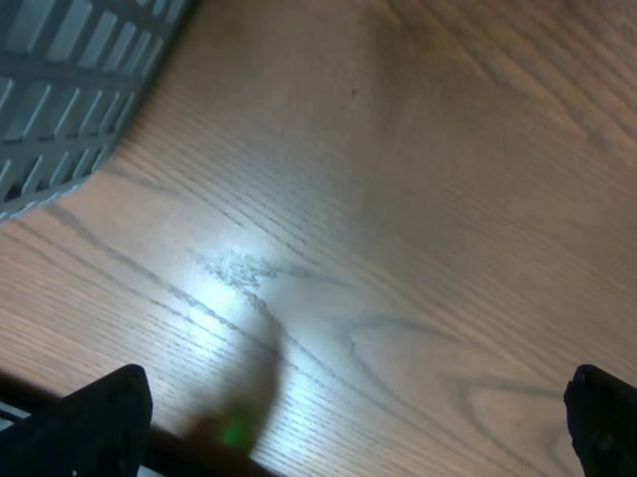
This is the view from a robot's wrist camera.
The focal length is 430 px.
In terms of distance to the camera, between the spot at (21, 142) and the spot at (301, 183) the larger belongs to the spot at (301, 183).
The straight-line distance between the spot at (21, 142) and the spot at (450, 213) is 26.1 cm.
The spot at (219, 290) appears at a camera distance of 34.4 cm.
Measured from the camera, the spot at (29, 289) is 35.2 cm away.
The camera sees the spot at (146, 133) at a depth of 32.0 cm.
